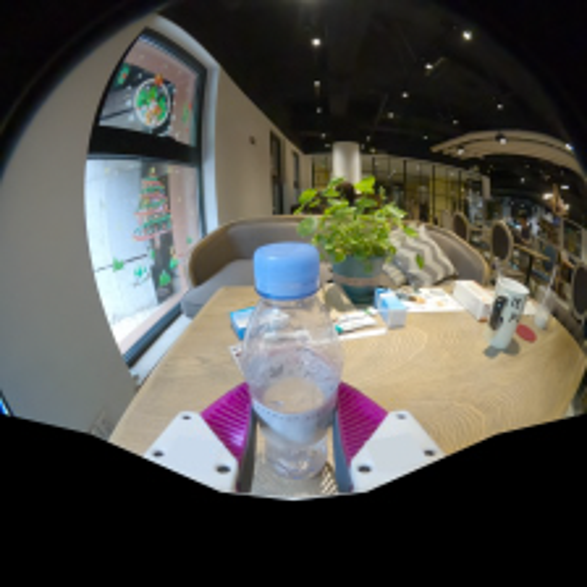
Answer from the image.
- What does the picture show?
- A gripper holds a clear plastic bottle at a wooden table in a café-like room, with a potted plant, a cup and a cushioned seat beyond.
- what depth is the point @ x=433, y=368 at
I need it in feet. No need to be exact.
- 1 foot.
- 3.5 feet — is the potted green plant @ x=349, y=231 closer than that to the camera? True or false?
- True.
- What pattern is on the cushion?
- The cushion has a grey and white zigzag pattern.
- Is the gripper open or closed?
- Partly open, around a bottle.
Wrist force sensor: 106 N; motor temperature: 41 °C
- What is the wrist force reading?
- 106 N
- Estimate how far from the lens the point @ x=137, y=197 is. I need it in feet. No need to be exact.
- 3 feet.
